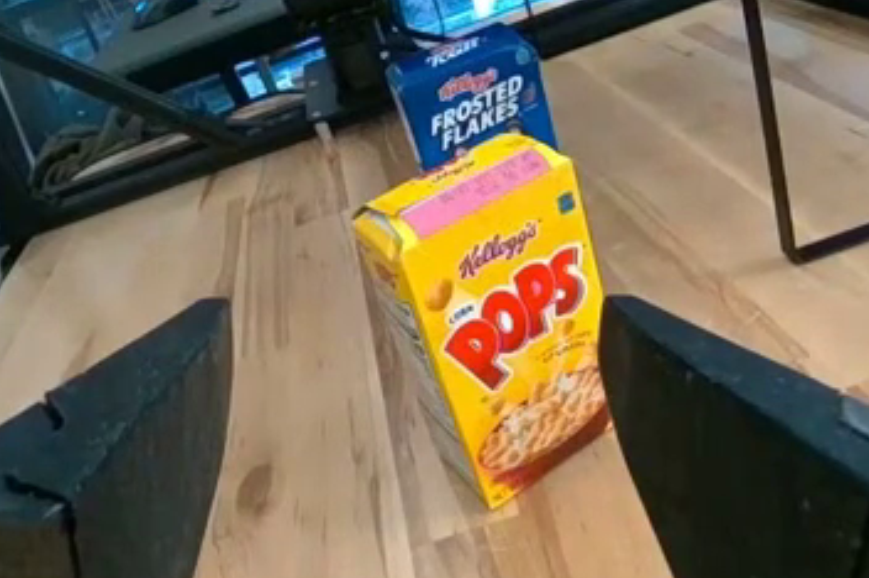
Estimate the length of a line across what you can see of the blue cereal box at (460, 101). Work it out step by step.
Actual size ≈ 7.3 cm
Endpoints: (404, 115), (538, 82)
Apparent size = sqrt((538 - 404)^2 + (115 - 82)^2) = 138 px
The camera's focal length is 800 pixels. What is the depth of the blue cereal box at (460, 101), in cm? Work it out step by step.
Depth = focal length * actual size / apparent size = 800 * 7.3 / 138 = 42.3 cm
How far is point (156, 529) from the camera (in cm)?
7.7
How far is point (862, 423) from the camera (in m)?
0.07
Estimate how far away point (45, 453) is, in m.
0.06
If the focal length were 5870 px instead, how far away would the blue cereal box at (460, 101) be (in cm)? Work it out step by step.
Depth = focal length * actual size / apparent size = 5870 * 7.3 / 138 = 310.5 cm
